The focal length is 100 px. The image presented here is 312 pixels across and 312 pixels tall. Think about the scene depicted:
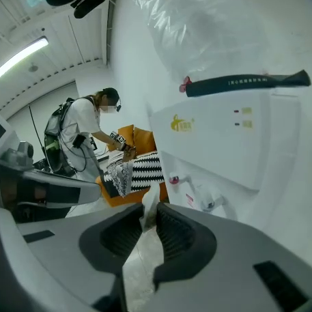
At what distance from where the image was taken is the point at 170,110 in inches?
6.81

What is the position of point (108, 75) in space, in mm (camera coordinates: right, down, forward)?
(-1229, -2071, 2098)

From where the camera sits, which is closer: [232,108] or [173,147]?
[232,108]

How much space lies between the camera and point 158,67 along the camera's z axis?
62.2cm

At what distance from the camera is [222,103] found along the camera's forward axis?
0.088 m

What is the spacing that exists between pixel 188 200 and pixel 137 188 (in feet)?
1.432

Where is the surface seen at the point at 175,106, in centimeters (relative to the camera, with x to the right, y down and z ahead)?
(3.2, -8.2, 16.0)

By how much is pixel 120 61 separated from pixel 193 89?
192.2 cm

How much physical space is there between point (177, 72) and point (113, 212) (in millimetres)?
270

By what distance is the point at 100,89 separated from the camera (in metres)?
2.130

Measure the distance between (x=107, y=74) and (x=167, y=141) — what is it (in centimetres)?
307.8

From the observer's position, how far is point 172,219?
7.8 centimetres

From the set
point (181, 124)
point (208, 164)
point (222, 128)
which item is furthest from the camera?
point (181, 124)

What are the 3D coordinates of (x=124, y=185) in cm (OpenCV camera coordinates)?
(-20.5, 19.4, 64.8)

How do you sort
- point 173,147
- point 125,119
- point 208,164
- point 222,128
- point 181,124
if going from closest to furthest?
point 222,128 < point 208,164 < point 181,124 < point 173,147 < point 125,119

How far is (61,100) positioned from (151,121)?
11.066 feet

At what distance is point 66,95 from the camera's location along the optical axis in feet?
6.497

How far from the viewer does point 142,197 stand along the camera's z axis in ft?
2.360

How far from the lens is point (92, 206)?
1164 mm

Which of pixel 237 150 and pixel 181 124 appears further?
pixel 181 124

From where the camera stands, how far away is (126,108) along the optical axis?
1.991 m

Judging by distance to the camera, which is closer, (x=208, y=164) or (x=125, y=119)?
(x=208, y=164)

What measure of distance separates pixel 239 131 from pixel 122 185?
66.5 centimetres
